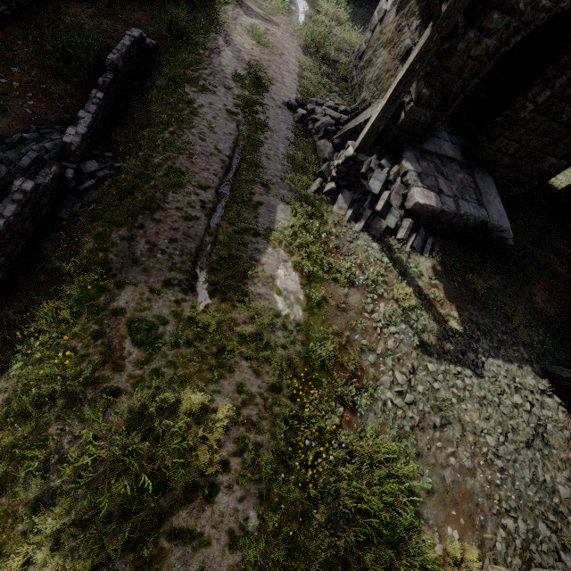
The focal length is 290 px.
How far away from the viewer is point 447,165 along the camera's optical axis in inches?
348

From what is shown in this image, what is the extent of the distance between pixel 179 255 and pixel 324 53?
11.9 metres

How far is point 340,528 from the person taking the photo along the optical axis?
4.23 metres

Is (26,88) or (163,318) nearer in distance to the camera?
(163,318)

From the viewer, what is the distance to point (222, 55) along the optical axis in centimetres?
931

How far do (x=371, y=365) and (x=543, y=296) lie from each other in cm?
766

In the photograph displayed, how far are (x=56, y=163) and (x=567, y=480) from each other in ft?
39.6

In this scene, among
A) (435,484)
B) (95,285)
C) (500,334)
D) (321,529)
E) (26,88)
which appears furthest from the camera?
(500,334)

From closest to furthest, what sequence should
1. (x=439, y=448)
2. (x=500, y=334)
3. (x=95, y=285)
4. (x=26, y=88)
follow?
(x=95, y=285), (x=439, y=448), (x=26, y=88), (x=500, y=334)

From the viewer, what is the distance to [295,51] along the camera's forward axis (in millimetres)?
11344

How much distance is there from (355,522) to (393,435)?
157 centimetres

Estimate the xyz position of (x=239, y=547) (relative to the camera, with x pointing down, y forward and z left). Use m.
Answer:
(3.34, 3.64, 0.59)

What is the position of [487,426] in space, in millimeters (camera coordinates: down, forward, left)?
(2976, 6008, -4252)

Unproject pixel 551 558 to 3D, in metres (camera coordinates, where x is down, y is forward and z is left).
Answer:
(4.87, 5.09, -4.74)

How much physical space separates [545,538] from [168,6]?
16.8m

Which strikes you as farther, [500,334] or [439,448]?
[500,334]

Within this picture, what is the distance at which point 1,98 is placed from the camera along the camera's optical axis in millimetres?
5969

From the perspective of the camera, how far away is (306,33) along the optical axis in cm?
1134

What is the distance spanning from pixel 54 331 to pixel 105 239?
176 centimetres

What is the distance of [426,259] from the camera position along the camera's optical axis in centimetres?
806

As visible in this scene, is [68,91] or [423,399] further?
[68,91]

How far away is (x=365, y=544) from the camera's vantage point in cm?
404

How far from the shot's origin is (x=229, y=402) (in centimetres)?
449
